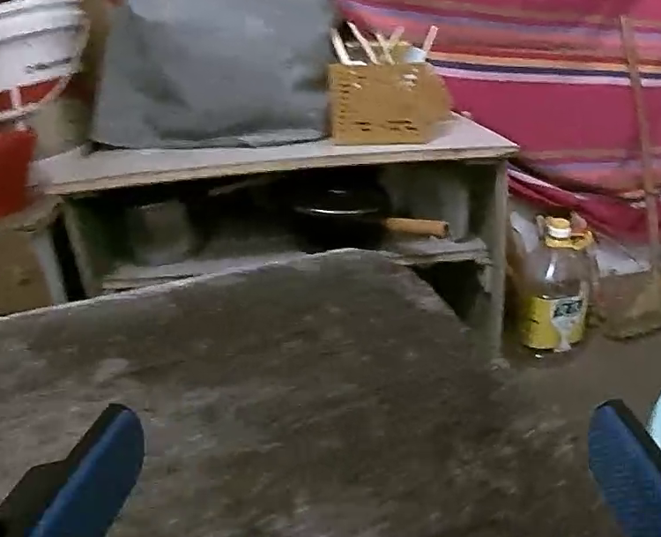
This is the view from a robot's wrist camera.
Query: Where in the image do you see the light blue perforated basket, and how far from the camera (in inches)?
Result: not in this picture
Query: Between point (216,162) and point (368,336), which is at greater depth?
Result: point (216,162)
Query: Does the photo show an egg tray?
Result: no
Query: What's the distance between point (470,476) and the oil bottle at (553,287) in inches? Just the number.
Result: 37.0
